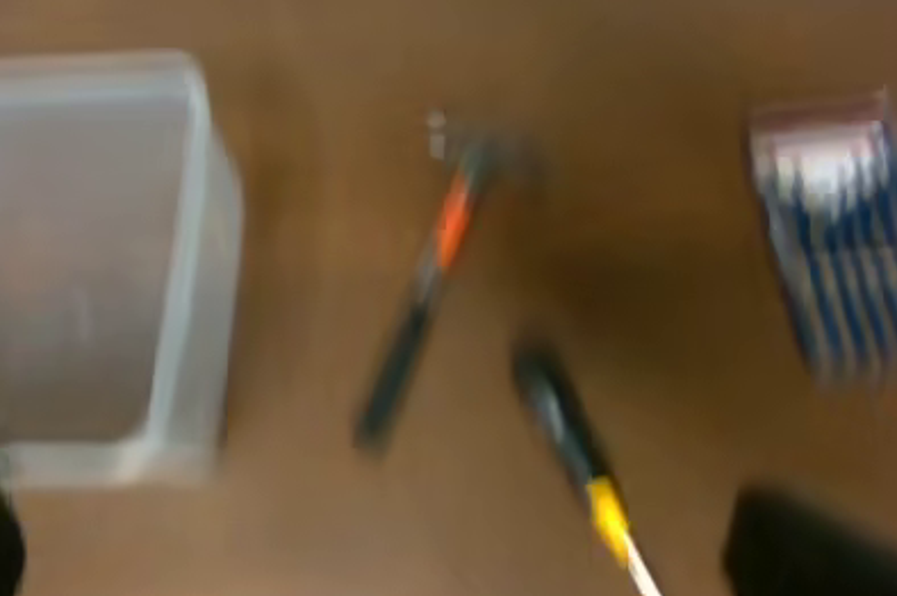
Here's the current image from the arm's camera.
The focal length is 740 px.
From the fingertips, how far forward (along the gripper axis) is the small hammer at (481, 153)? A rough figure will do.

I'd say 328 mm.

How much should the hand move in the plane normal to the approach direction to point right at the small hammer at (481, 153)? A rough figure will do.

Move 61 mm right and 39 mm down.

